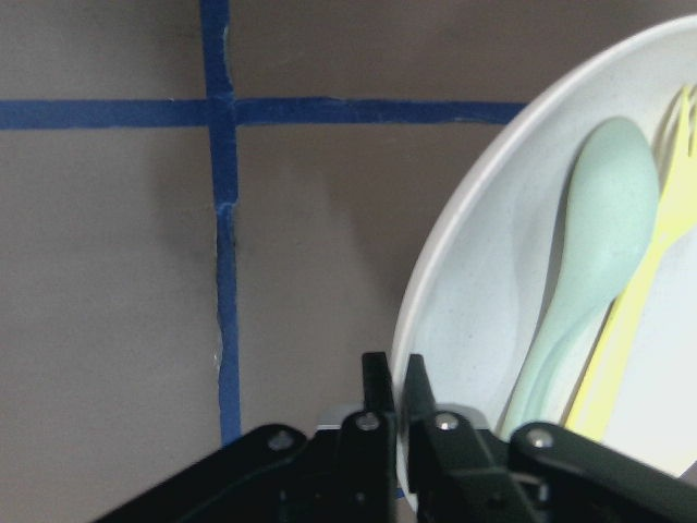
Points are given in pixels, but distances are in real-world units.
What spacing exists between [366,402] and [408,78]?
14.2 centimetres

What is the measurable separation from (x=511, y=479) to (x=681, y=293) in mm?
174

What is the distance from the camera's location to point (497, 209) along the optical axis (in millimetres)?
155

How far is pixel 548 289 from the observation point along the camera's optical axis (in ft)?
0.589

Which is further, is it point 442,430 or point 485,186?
point 485,186

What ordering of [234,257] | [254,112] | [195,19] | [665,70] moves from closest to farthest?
1. [665,70]
2. [195,19]
3. [254,112]
4. [234,257]

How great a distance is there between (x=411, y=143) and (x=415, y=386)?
12.5 centimetres

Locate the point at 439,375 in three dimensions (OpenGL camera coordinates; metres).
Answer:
(0.027, -0.039, -0.171)

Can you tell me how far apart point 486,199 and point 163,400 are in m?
0.179

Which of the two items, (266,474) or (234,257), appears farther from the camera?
(234,257)

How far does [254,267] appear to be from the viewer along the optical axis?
0.741 ft

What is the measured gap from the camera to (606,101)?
0.154 m

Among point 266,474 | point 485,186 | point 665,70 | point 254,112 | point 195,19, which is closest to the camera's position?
point 266,474

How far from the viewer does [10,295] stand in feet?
0.648

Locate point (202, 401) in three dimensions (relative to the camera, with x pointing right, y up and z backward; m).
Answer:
(-0.076, -0.069, -0.248)

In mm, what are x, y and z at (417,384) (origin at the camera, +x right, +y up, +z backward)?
(16, -33, -133)

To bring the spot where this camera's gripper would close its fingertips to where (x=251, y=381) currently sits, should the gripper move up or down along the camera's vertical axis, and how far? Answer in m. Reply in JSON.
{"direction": "down", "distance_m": 0.022}

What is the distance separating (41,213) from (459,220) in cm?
15.4

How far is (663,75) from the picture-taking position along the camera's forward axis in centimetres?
15.8

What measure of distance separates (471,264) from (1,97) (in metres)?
0.164

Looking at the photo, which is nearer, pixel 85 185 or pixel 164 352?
pixel 85 185

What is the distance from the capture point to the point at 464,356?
174mm

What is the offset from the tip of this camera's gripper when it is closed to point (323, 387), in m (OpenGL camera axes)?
(-0.029, -0.028, -0.108)

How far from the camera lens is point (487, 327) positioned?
0.574ft

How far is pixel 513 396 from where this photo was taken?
0.191 meters

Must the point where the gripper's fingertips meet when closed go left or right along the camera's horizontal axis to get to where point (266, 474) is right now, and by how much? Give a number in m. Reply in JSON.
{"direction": "left", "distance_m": 0.029}

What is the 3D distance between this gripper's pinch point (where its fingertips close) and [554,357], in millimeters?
67
